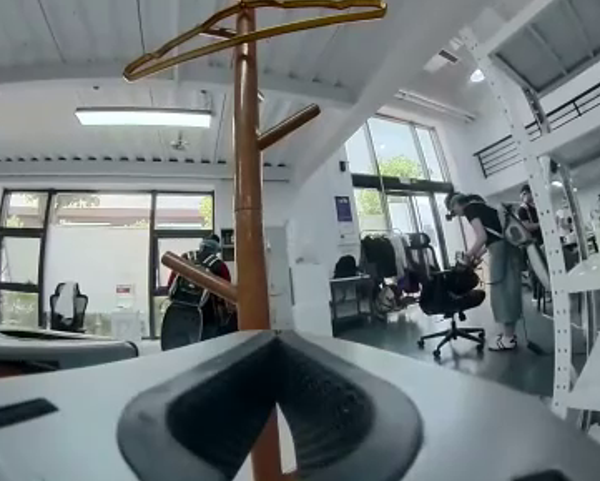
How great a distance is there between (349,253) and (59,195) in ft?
15.72

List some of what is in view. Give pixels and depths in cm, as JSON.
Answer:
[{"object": "orange-brown wooden coat rack", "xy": [245, 182], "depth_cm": 26.2}]

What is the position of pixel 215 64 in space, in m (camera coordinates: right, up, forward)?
(-0.727, 1.516, 1.774)

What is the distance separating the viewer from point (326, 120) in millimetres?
2706

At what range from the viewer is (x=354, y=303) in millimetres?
3950

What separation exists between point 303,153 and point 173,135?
5.855ft

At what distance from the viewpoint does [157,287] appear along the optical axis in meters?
3.30

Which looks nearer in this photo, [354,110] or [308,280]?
[354,110]

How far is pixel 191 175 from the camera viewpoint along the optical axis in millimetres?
3447

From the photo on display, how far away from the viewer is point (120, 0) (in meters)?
0.97

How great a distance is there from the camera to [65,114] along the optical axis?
189.5cm

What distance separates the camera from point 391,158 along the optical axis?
5.16 m

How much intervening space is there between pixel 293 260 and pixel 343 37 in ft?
9.15

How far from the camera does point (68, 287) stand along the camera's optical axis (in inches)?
98.45

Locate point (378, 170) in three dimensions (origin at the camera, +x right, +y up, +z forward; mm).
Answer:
(1636, 1419, 4965)

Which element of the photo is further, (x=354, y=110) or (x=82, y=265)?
(x=82, y=265)

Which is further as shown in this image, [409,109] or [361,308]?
[409,109]

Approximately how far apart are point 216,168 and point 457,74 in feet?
18.38
